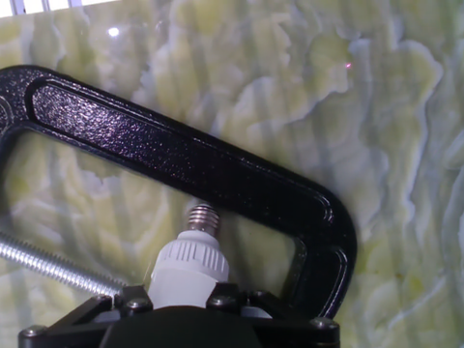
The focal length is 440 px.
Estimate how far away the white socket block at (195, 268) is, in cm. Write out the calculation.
Actual span ≈ 4.7 cm
Edges: (154, 270), (228, 267)
Apparent span = sqrt((228 - 154)^2 + (270 - 267)^2) = 74 px
Depth = focal length * actual span / apparent span = 440 * 4.7 / 74 = 27.9 cm
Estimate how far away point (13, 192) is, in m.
0.311
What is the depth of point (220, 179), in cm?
31.3
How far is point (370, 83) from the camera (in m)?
0.339
